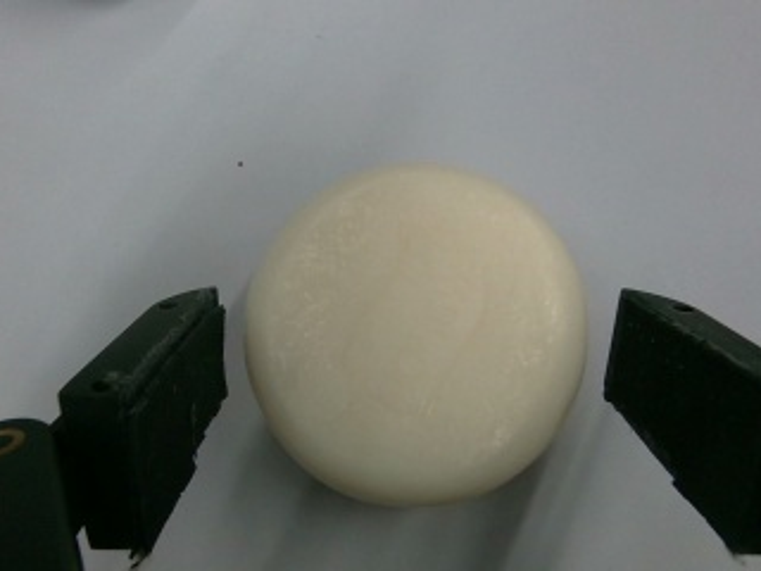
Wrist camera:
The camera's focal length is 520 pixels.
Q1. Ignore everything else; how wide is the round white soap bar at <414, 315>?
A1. 6.1 cm.

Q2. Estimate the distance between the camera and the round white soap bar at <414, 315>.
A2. 9.2 cm.

